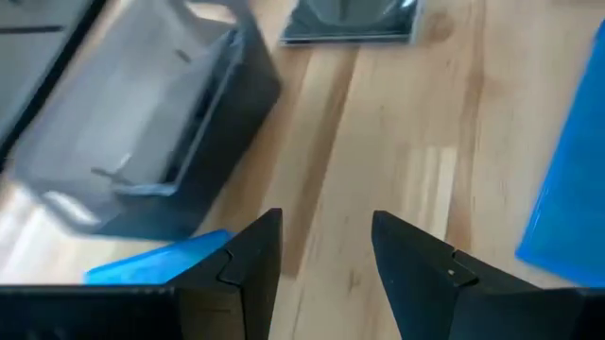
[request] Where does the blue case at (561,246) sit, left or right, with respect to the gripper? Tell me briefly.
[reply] The blue case at (561,246) lies to the gripper's right.
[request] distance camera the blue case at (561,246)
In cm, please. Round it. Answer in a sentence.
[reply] The blue case at (561,246) has a depth from the camera of 16 cm.
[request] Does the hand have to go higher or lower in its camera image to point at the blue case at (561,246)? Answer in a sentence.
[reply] For pointing at the blue case at (561,246), the required shift in the wrist image is down.
